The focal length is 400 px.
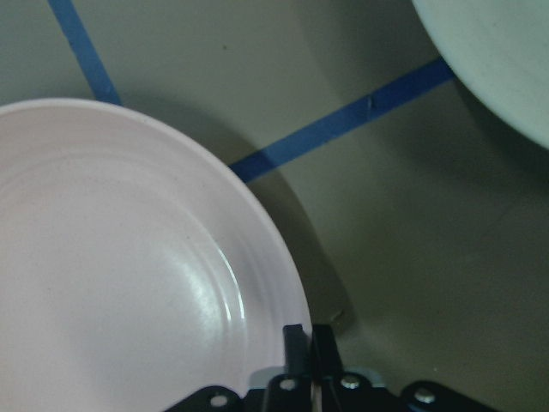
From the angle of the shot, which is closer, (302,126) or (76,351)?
(302,126)

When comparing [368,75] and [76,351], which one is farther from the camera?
[76,351]

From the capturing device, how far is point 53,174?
17.4 centimetres

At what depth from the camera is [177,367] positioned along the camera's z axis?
0.180 m

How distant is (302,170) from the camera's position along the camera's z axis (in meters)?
0.166

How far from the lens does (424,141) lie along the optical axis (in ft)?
0.525

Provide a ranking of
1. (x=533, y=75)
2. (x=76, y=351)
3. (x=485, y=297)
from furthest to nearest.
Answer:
(x=76, y=351) → (x=485, y=297) → (x=533, y=75)

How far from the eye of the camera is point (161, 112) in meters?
0.171

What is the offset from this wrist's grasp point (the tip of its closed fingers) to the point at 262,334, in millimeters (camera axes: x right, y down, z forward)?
(-19, -4, 8)

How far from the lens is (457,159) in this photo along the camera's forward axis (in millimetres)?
159

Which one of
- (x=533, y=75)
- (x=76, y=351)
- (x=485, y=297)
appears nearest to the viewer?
(x=533, y=75)

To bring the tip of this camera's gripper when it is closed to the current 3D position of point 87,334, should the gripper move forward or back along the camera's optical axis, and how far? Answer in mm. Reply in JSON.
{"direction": "forward", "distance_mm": 24}

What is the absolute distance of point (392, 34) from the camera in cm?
15.7

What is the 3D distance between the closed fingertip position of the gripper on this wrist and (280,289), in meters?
0.027

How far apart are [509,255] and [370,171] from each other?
2.59 inches

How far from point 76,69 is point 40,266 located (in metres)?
0.090

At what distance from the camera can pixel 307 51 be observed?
0.162m

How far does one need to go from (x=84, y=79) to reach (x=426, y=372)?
19.5cm

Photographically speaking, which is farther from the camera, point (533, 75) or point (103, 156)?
point (103, 156)

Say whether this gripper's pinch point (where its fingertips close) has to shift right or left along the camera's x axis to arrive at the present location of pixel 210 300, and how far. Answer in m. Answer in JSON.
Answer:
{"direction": "left", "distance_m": 0.042}

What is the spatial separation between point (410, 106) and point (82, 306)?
0.552 feet

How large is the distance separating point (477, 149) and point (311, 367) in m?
0.105

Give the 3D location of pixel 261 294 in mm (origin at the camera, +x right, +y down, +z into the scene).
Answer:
(-7, 36, 166)

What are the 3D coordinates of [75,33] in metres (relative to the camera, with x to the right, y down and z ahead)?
(-0.087, -0.075, 0.171)

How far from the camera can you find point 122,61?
170 mm

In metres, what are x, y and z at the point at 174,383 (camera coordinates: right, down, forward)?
(-0.046, 0.080, 0.180)

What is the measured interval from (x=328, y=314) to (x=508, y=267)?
0.076 metres
